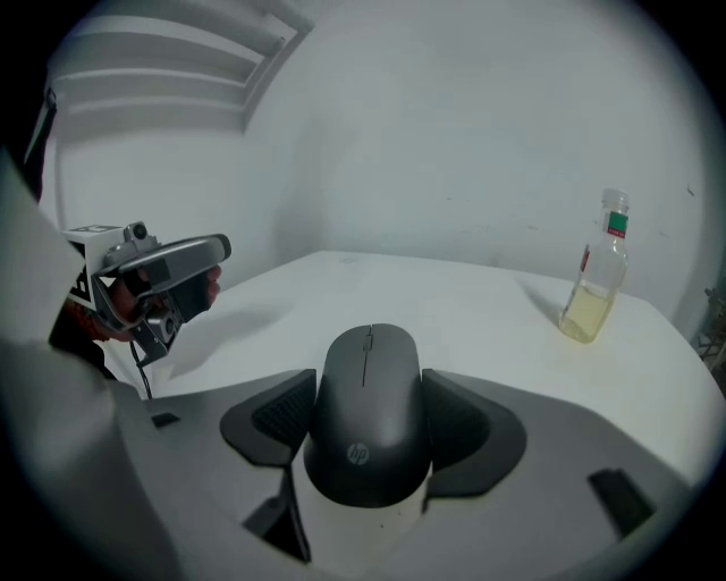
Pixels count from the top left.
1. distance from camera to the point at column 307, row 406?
7.8 cm.
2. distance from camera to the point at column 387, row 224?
60.0 cm.
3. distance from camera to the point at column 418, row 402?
8.0 cm.
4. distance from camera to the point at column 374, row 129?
45.5 cm.
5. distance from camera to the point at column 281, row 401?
6.0 cm.
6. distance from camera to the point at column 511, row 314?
22.9 cm.
